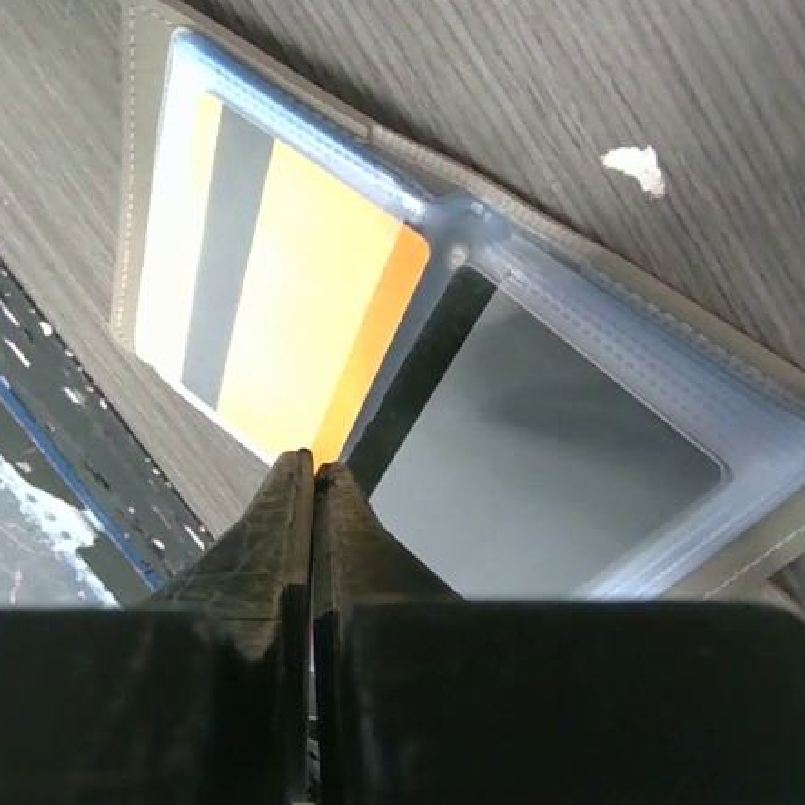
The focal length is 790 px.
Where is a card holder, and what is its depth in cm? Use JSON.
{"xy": [593, 451], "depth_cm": 14.0}
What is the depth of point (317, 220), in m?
0.147
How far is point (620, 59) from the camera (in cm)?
11.2
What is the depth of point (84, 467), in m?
0.306
